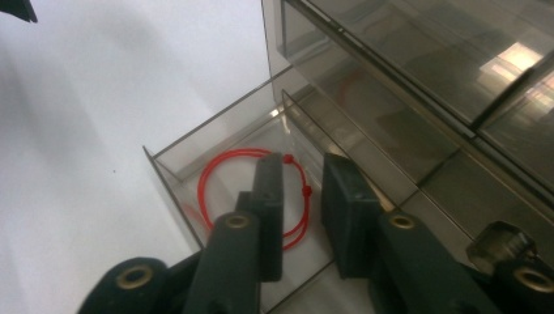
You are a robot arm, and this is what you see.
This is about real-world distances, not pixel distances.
Input: If I drew a straight line from the point at <302, 264> to the point at <309, 174>, how long would it be? Round it.
Output: 4 centimeters
Input: What's the range from the camera to the point at <309, 174>? Round it.
Output: 14 centimeters
Input: Any idea how far the point at <250, 135> is from the point at <481, 251>? Round it.
Output: 11 centimeters
Input: Which is farther away in this picture, the point at <481, 251> or the point at <302, 264>?
Output: the point at <302, 264>
Input: I'm checking: the point at <62, 289> further than 6 centimeters from the camera?
Output: yes
